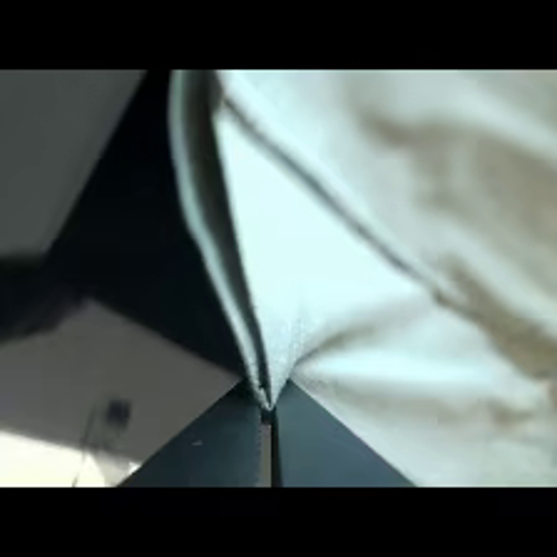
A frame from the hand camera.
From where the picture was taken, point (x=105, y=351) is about 27.0 cm away.
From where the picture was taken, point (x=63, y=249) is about 25.3 cm away.
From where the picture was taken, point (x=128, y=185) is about 25.9 cm away.
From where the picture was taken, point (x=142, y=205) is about 26.3 cm away.
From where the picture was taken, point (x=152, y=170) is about 26.1 cm away.
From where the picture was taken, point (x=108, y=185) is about 25.5 cm away.
